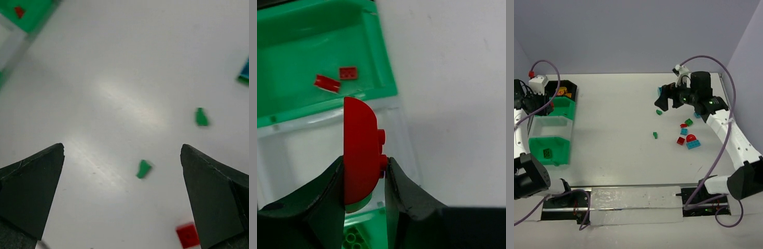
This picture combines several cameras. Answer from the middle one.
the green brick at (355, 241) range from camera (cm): 32.5
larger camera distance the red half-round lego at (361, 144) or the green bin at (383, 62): green bin
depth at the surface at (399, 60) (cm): 34.2
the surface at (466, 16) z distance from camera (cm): 34.4
